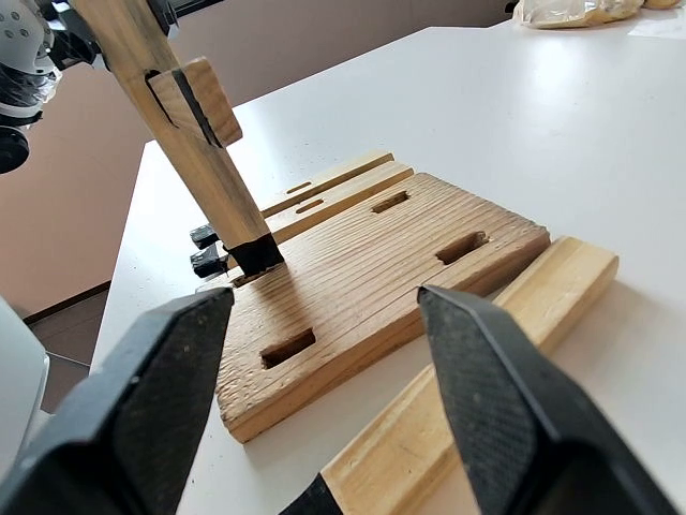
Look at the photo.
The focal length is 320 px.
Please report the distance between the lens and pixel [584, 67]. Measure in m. 0.425m
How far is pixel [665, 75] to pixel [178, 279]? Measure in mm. 572mm
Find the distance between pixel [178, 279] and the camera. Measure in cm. 32.2cm
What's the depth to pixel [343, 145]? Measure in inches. 17.5in
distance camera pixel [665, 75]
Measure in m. 0.353m
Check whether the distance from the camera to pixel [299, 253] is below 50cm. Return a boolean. True
